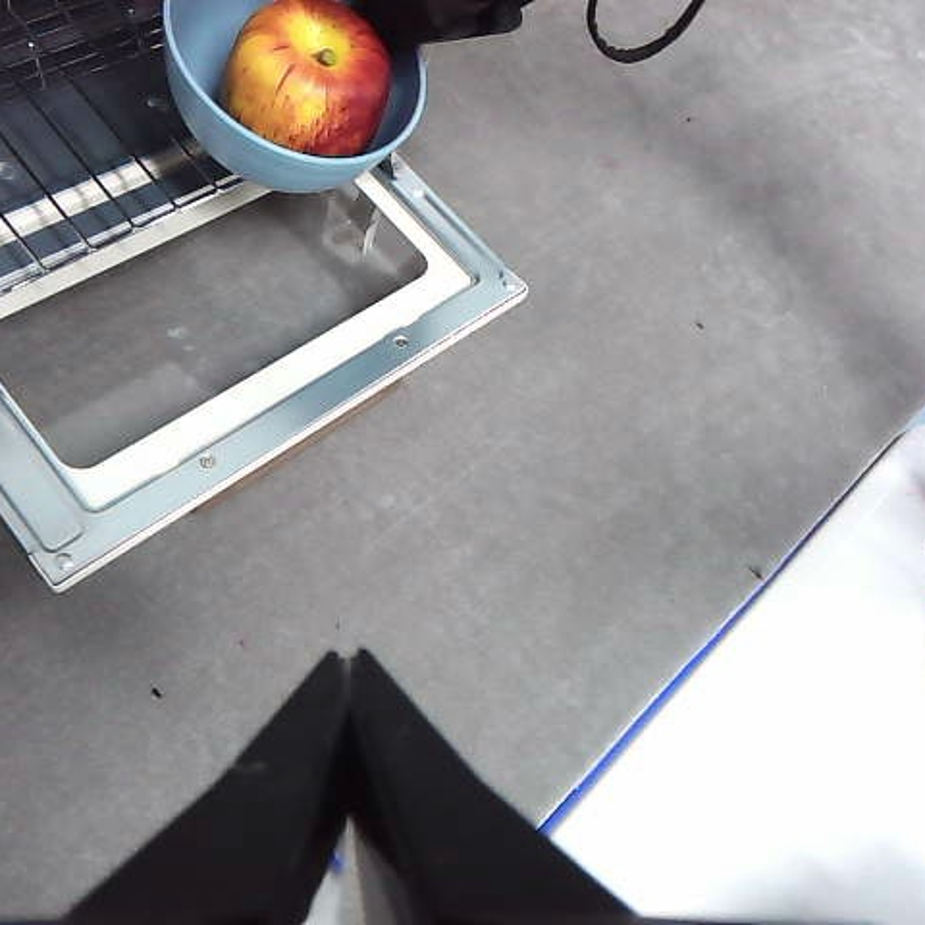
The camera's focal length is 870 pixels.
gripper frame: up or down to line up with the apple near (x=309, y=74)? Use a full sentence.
To aim directly at the apple near (x=309, y=74), the end effector must shift, in its own frame, up.
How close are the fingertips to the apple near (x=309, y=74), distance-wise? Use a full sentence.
The distance from the fingertips to the apple near (x=309, y=74) is 35.1 centimeters.
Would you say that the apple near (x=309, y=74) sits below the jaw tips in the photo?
No.
